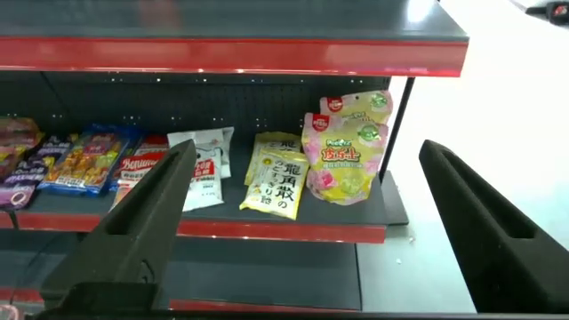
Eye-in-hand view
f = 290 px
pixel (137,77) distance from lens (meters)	0.745
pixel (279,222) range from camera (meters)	0.661
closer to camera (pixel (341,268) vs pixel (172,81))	pixel (172,81)
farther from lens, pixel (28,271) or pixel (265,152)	pixel (28,271)
